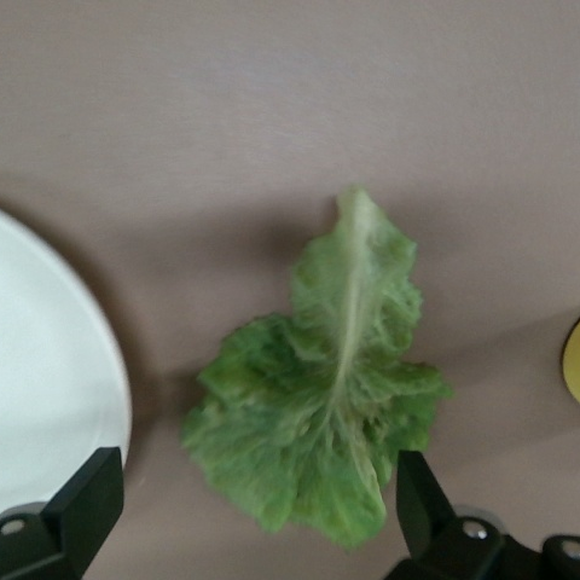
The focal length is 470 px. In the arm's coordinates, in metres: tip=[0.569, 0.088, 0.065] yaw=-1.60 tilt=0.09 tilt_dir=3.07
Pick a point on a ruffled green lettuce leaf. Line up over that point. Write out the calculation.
Ruffled green lettuce leaf: at (323, 412)
Spot straight below the gripper: (270, 400)
Offset right in the picture ≈ 0.024 m
Offset up in the picture ≈ -0.007 m
Picture right, in the arm's axes = (cos(yaw), sin(yaw)) = (cos(-1.60), sin(-1.60)) = (-0.029, -1.000)
Picture up, in the arm's axes = (-sin(yaw), cos(yaw)) = (1.000, -0.029)
Move = offset right × picture right + offset up × picture up = 0.024 × (-0.029, -1.000) + (-0.007) × (1.000, -0.029) = (-0.008, -0.024) m
Target = tip + move = (0.569, 0.088) + (-0.008, -0.024) = (0.561, 0.064) m
Distance to move = √((-0.008)² + (-0.024)²) = 0.025 m
Lined up before moving (within 0.02 m)? 0.025 ≥ 0.02, so no
